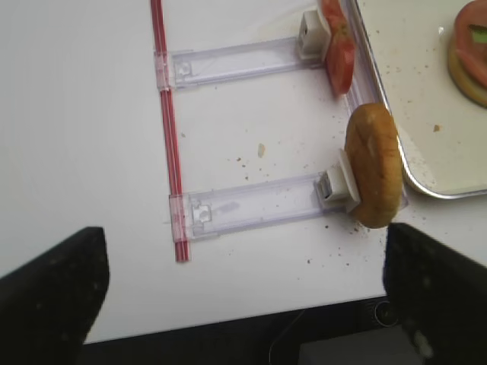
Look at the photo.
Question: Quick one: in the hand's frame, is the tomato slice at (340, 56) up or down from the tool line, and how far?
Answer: Up 0.042 m

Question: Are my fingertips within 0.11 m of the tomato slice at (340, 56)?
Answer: No

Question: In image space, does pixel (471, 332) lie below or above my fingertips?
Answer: Below

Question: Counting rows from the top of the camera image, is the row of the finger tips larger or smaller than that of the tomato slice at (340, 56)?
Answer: Larger

